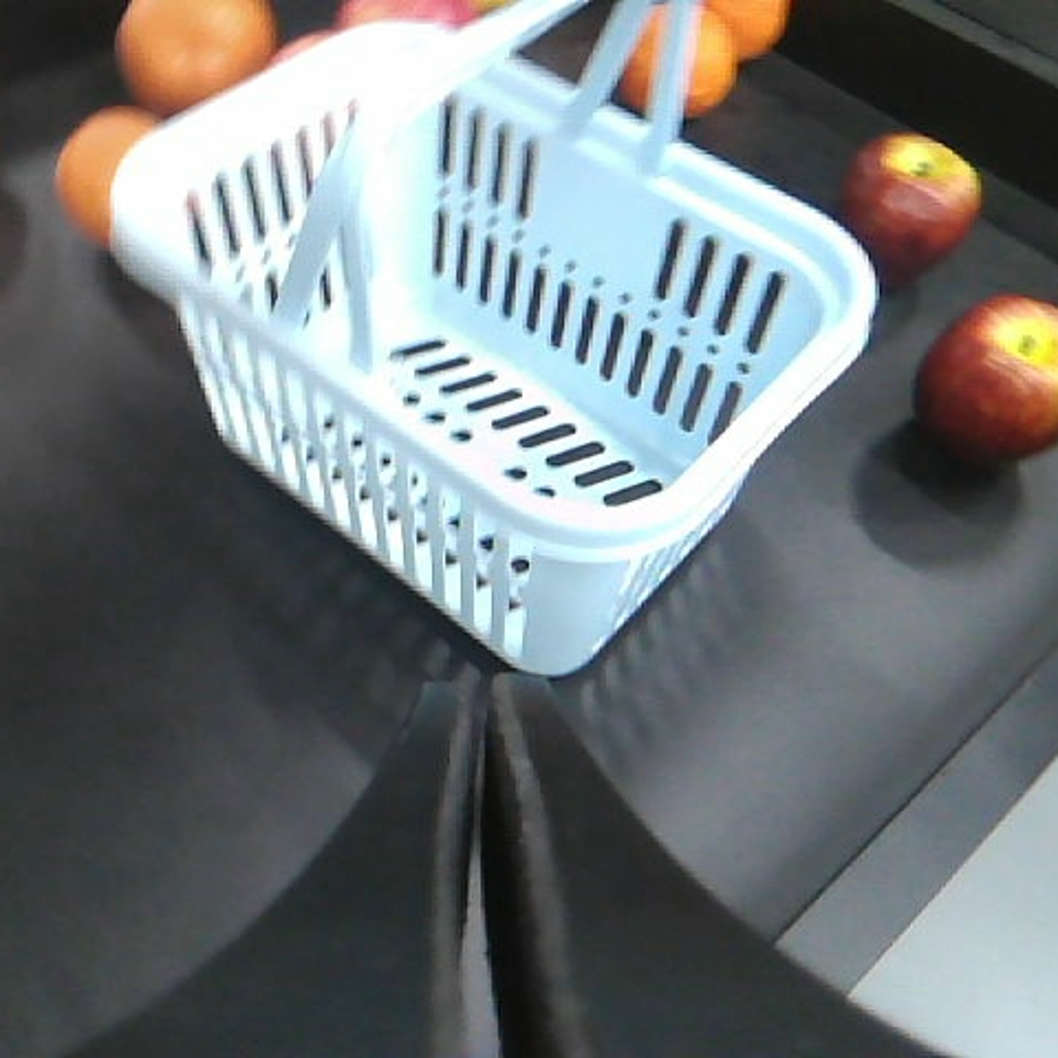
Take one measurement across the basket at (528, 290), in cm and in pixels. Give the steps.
Real size: about 25.3 cm
Edge pixels: (260, 469), (718, 164)
Apparent size = sqrt((718 - 260)^2 + (469 - 164)^2) = 550 px
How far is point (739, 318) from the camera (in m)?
0.476
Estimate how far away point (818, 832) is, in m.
0.462
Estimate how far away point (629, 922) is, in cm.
7.2
